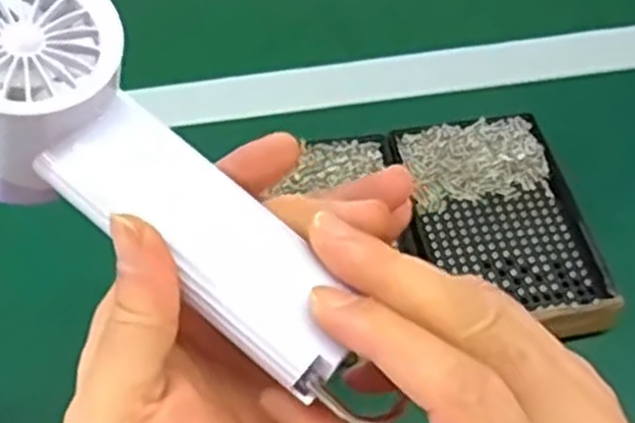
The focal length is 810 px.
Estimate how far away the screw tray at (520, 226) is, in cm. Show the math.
Opposite edges: (459, 122), (562, 340)
Actual size ≈ 13.4 cm
Apparent size = √((562 - 459)² + (340 - 122)²) = 241 px
Depth = focal length · actual size / apparent size = 810 · 13.4 / 241 = 45.0 cm
